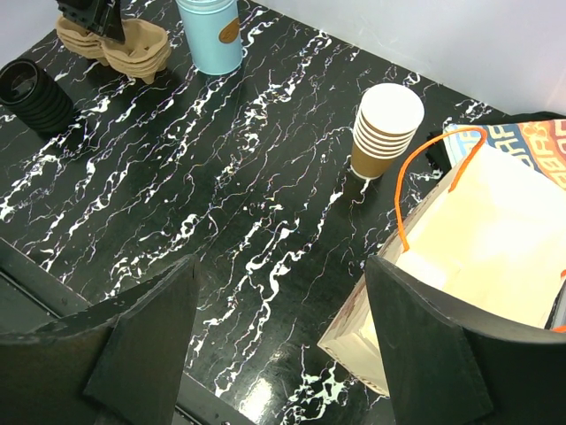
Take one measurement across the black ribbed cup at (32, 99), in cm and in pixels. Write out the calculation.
Real size ≈ 8.7 cm
Edge pixels: (18, 117), (51, 78)
Apparent size = √((51 - 18)² + (117 - 78)²) = 51 px
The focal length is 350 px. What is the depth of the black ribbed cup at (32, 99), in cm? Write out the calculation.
Distance from the camera = focal length · real size / apparent size = 350 · 8.7 / 51 = 59.7 cm
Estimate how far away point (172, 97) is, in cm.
68.0
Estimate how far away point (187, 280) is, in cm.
12.8
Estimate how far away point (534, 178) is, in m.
0.311
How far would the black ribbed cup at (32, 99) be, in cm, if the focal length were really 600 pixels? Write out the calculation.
Distance from the camera = focal length · real size / apparent size = 600 · 8.7 / 51 = 102.4 cm
